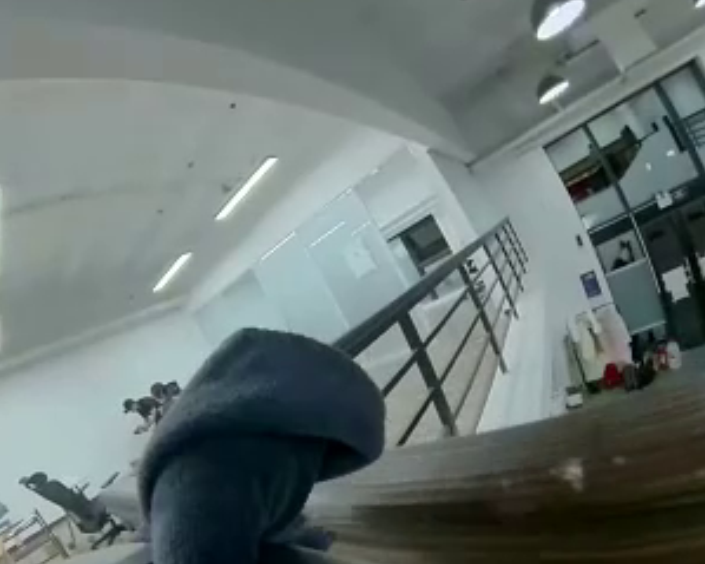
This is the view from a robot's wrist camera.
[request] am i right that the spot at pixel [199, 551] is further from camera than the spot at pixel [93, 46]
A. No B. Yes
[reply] A.
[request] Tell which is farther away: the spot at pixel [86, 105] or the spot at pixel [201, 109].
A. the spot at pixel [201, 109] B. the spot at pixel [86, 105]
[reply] A.
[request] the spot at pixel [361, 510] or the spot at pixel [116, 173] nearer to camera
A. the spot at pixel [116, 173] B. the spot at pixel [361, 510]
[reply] B.
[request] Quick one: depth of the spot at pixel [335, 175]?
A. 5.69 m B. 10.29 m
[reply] A.
